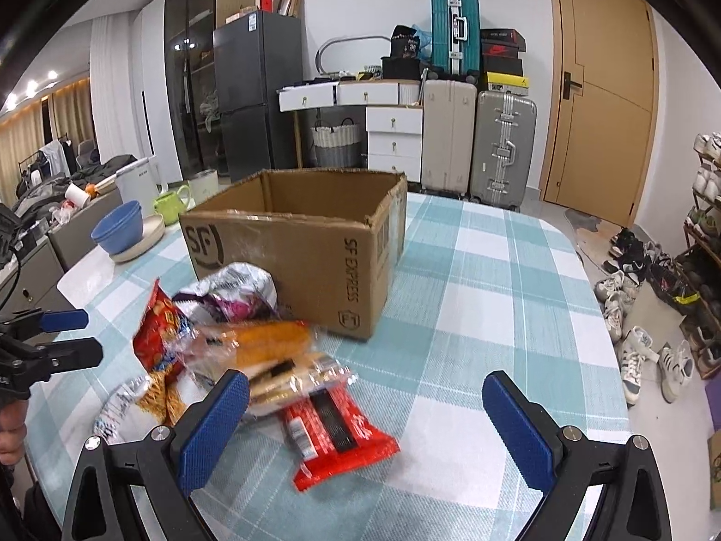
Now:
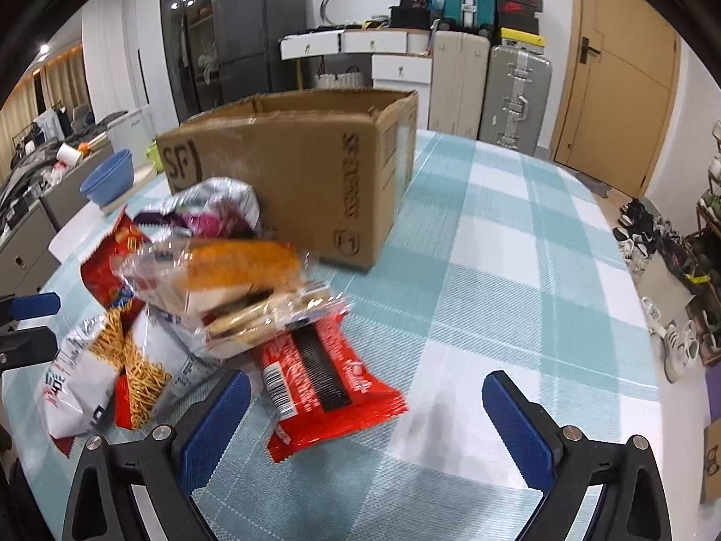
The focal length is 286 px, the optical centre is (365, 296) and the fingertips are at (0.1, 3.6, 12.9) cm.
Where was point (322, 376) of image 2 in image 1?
[335, 427]
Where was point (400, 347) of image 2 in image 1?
[394, 403]
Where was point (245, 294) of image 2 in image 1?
[273, 366]
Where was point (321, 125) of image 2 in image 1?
[327, 229]
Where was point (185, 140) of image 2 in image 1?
[208, 224]
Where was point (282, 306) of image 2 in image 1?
[305, 379]
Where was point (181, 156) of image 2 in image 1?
[203, 236]
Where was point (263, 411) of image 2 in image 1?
[288, 454]
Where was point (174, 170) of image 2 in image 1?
[197, 246]
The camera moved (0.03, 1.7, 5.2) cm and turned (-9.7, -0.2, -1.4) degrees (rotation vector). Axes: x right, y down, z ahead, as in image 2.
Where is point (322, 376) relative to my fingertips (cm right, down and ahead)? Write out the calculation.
In image 1: (335, 427)
Lens distortion: too large to triangulate
Depth by eye: about 14.4 cm
Right of the camera: about -2.3 cm
Down from the camera: about 4.2 cm
From the fingertips = (right, down, depth) - fingertips = (-2.3, 4.2, 14.4) - (0.1, 3.6, 12.9) = (-2.4, 0.6, 1.5) cm
Is that point where the fingertips would close? maybe
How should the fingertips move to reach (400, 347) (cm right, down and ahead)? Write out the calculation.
In image 1: (394, 403)
Lens distortion: small
Without the rotation = (394, 403) rotated by (9.7, 0.2, 1.4) degrees = (392, 351)
Shift in x = 392 - 400 = -8 px, too small to triangulate
Depth by eye: about 19.0 cm
Right of the camera = (x - centre x) * depth / focal length = (400 - 365) * 19.0 / 286 = 2.3 cm
Down from the camera = (y - centre y) * depth / focal length = (347 - 296) * 19.0 / 286 = 3.4 cm
From the fingertips = (right, down, depth) - fingertips = (2.3, 3.4, 19.0) - (0.1, 3.6, 12.9) = (2.2, -0.2, 6.1) cm
Is that point where the fingertips would close? no
